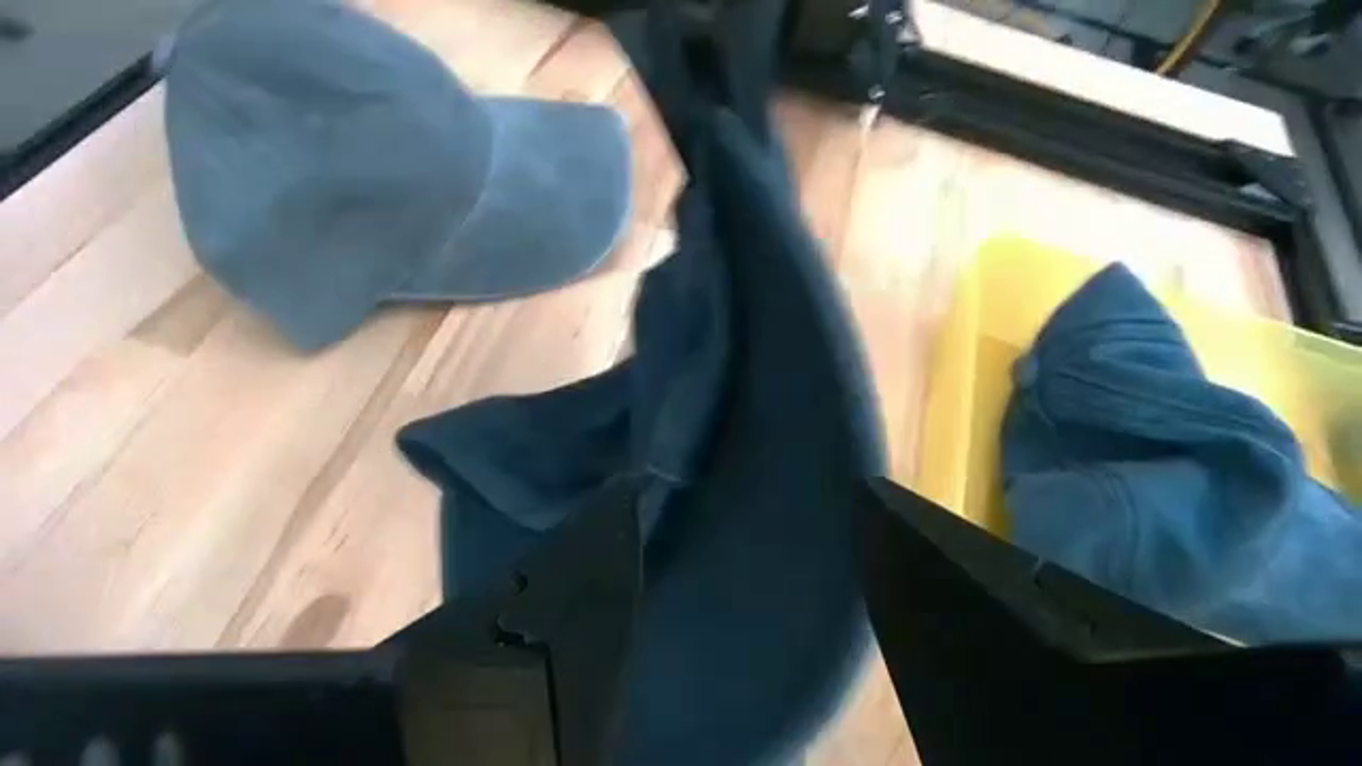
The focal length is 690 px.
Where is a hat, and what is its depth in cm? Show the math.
Position in the image: (379, 188)
Edge pixels: (173, 174), (628, 174)
Apparent size = 628 - 173 = 455 px
Physical size ≈ 21.5 cm
Depth = focal length × physical size / apparent size = 690 × 21.5 / 455 = 32.6 cm
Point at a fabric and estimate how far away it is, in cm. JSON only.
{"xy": [1160, 492], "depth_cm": 29.1}
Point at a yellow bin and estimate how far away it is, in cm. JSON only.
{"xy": [1265, 358], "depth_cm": 37.4}
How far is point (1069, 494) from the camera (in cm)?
29.7
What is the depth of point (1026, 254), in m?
0.372
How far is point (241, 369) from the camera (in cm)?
31.7
